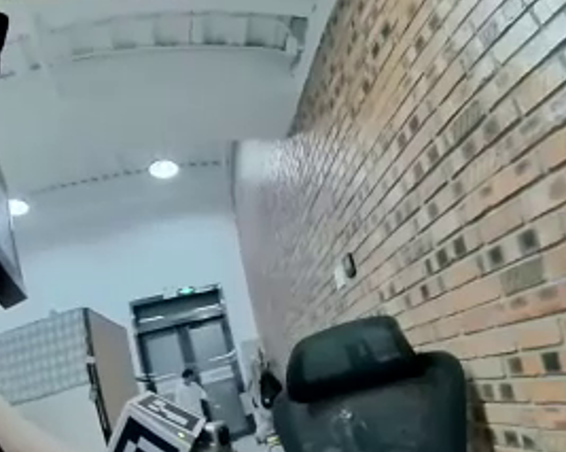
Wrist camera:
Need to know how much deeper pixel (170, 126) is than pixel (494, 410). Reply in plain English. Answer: Roughly 1.50m farther from the camera.
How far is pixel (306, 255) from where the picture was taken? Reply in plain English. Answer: It's about 1.93m away.
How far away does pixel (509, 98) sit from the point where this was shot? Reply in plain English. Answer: 0.50m.
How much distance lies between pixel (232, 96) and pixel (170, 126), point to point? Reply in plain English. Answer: Somewhere around 0.39m.
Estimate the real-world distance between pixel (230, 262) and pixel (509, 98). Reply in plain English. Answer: Best guess: 5.87m.
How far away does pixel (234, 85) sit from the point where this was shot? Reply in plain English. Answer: About 1.91m.
